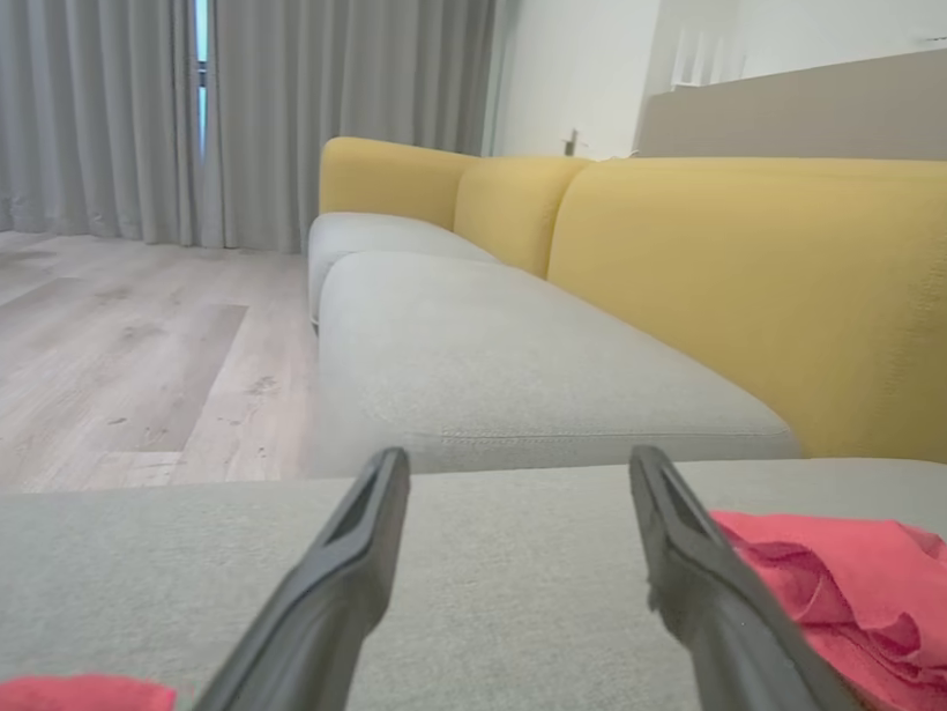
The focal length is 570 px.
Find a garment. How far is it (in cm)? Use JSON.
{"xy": [938, 646], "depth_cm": 19.5}
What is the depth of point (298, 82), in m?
2.94
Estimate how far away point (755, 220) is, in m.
0.87
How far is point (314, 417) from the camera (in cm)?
129.0
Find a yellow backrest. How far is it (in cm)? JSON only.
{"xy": [862, 282], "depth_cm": 69.7}
